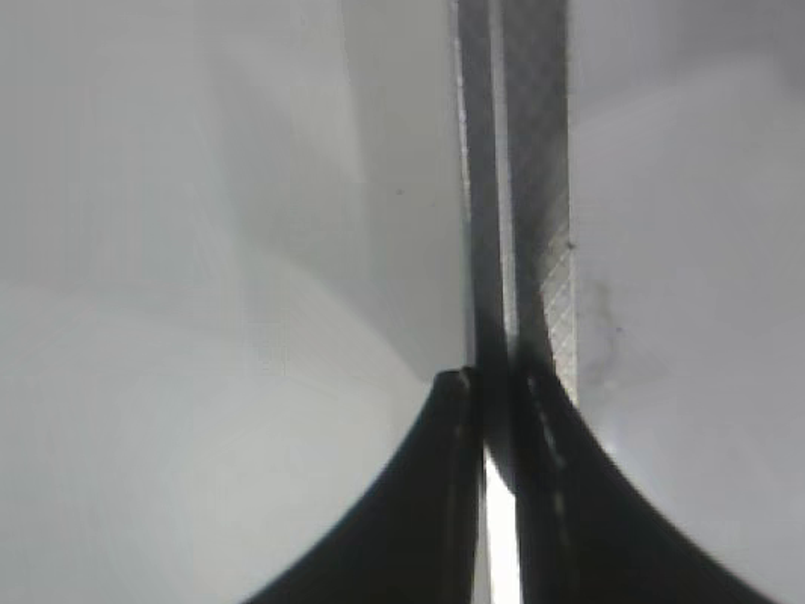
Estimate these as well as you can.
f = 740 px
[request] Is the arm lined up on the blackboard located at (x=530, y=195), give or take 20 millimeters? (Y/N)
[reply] N
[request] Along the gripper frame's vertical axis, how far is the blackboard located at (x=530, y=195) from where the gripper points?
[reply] 34 millimeters up
